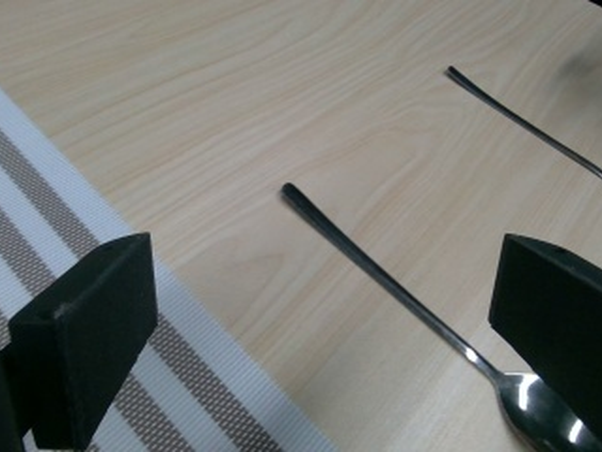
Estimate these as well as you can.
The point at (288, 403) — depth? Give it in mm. Approx. 160 mm
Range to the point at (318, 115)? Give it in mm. Approx. 257 mm
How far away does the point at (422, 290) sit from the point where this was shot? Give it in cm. Approx. 20.0 cm
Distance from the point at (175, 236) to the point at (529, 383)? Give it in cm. Approx. 17.0 cm
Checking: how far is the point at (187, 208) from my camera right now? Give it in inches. Approx. 7.9 in
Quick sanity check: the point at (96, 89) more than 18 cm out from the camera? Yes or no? Yes
